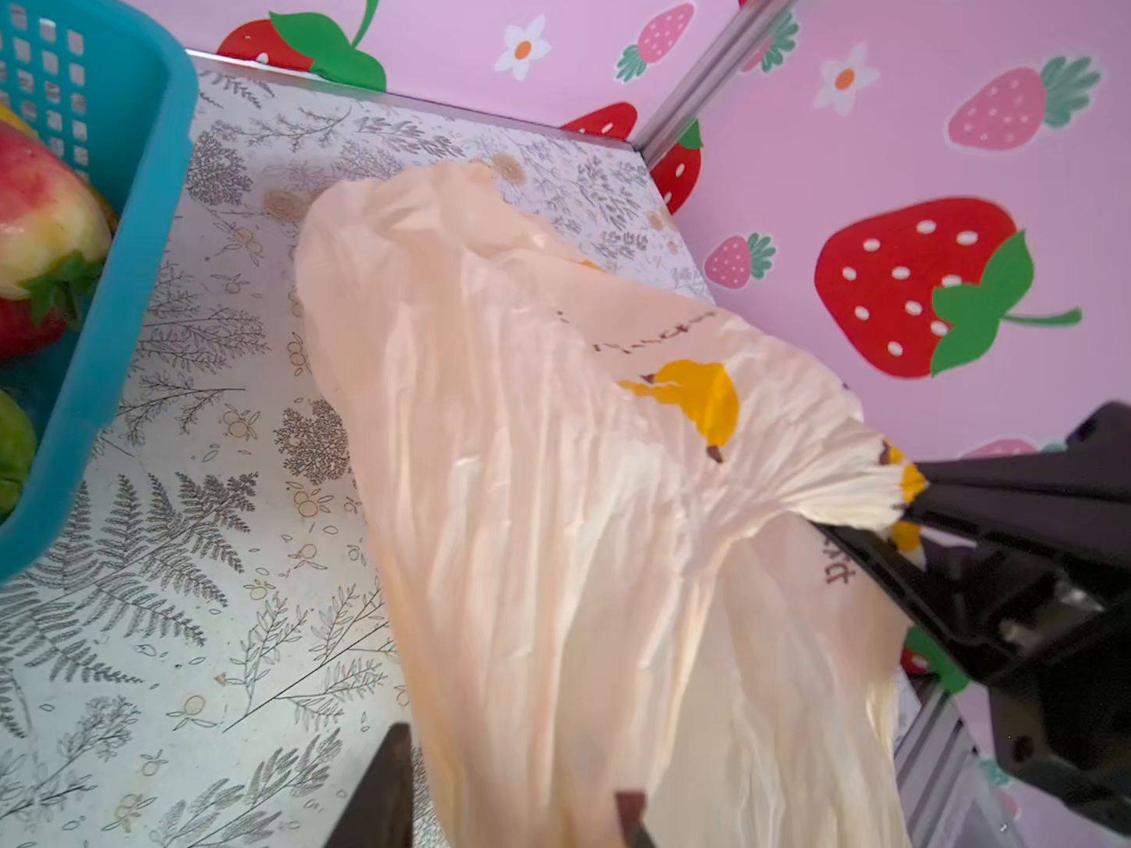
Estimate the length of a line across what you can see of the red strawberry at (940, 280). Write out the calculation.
Actual span ≈ 16.0 cm
Endpoints: (913, 206), (971, 361)
Span in pixels = sqrt((971 - 913)^2 + (361 - 206)^2) = 165 px
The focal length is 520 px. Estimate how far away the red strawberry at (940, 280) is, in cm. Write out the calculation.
Distance from the camera = focal length * actual span / span in pixels = 520 * 16.0 / 165 = 50.4 cm
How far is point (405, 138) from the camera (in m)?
0.478
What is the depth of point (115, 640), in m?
0.249
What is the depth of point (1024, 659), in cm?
15.5
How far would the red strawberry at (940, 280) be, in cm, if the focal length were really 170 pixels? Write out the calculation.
Distance from the camera = focal length * actual span / span in pixels = 170 * 16.0 / 165 = 16.5 cm
